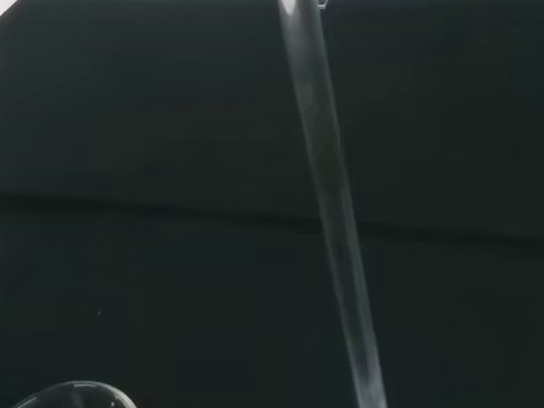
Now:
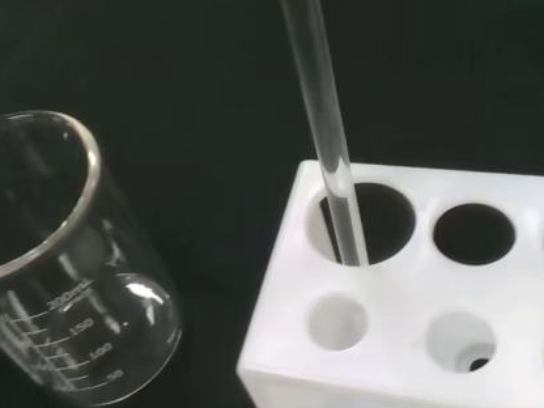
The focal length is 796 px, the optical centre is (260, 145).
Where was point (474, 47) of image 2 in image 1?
[441, 317]
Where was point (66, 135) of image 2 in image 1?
[113, 404]
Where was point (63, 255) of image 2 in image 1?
out of view
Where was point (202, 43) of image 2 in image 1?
[206, 287]
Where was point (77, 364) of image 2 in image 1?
out of view
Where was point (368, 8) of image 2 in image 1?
[351, 268]
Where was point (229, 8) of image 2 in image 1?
[231, 254]
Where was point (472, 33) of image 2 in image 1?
[440, 303]
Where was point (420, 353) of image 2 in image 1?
out of view
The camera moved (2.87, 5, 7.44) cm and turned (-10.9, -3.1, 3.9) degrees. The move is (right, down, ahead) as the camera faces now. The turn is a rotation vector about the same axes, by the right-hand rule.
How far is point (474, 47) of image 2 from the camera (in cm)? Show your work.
In image 1: (441, 317)
Lens distortion: small
With the camera's turn undone = (441, 317) rotated by (10.9, 3.1, -3.9) degrees = (489, 150)
Parallax in y = 150 - 47 = 103 px
Pixels from centre = 150 - 145 = 5 px
Depth = (focal length · move down - pixels from centre · move ahead) / parallax = (796 · 5 - 5 · 7.44) / 103 = (3980 - 37.2) / 103 = 3942.8 / 103 = 38.3 cm
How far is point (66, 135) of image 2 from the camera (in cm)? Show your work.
In image 1: (113, 404)
Lens distortion: small
With the camera's turn undone = (113, 404) rotated by (10.9, 3.1, -3.9) degrees = (174, 251)
Parallax in y = 251 - 135 = 116 px
Pixels from centre = 251 - 145 = 106 px
Depth = (focal length · move down - pixels from centre · move ahead) / parallax = (796 · 5 - 106 · 7.44) / 116 = (3980 - 788.64) / 116 = 3191.36 / 116 = 27.5 cm
